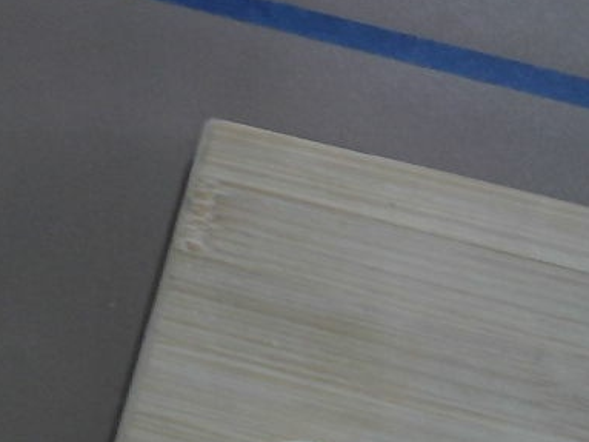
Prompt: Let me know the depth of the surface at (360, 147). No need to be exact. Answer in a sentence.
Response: I'd estimate 229 mm.

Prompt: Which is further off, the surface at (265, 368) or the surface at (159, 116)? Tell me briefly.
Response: Looks like the surface at (159, 116).

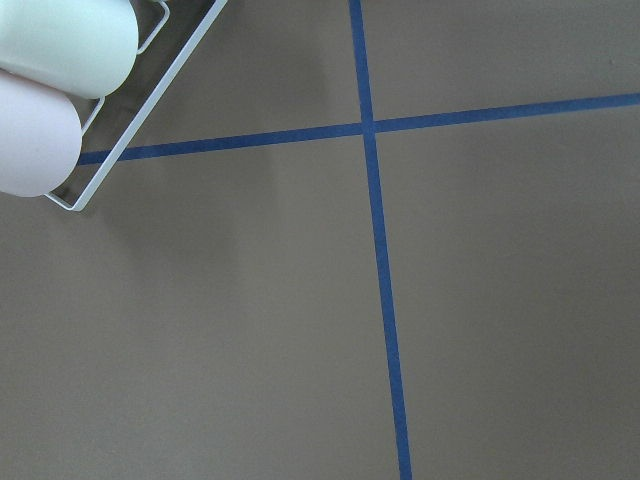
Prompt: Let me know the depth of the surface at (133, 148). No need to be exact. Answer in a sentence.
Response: I'd estimate 387 mm.

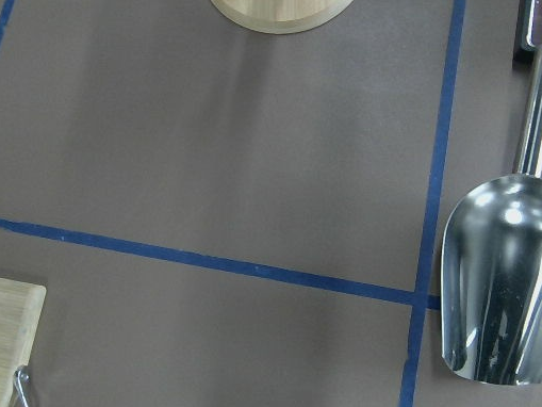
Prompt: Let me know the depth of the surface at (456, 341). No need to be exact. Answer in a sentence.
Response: I'd estimate 345 mm.

